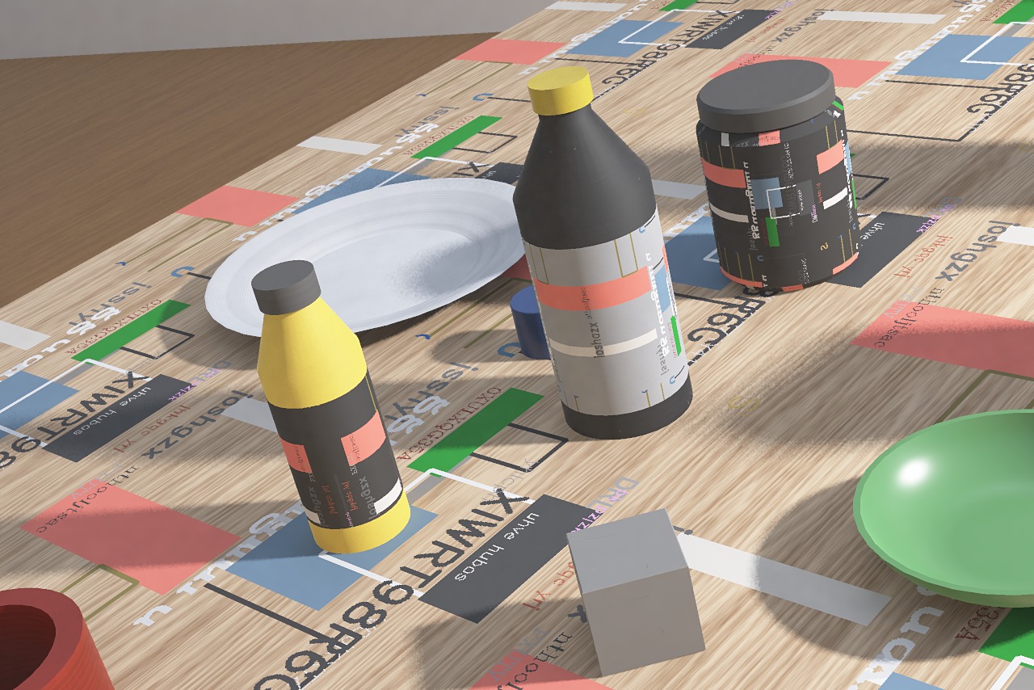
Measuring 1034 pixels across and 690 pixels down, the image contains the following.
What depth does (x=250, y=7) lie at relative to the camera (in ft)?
13.209

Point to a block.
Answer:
(636, 591)

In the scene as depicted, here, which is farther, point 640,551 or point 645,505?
point 645,505

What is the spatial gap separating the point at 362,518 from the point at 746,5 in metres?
0.792

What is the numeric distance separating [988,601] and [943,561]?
5.6cm

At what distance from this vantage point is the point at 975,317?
84.6cm

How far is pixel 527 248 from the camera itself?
78.9 centimetres

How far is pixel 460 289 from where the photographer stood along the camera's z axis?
98.8 cm

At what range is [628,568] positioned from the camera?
645 millimetres

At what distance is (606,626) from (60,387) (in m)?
0.508

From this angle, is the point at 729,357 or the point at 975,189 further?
the point at 975,189

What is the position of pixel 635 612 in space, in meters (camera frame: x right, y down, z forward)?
(0.048, 0.109, 0.646)

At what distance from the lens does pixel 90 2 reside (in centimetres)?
427.6

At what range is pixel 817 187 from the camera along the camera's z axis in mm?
886

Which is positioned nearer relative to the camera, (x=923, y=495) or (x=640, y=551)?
(x=640, y=551)

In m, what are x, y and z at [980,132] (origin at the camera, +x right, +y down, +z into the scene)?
(0.309, -0.142, 1.056)

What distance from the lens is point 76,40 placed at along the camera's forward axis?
14.361 ft

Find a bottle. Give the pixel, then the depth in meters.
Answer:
[598, 267], 0.771 meters

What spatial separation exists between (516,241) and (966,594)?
476 millimetres
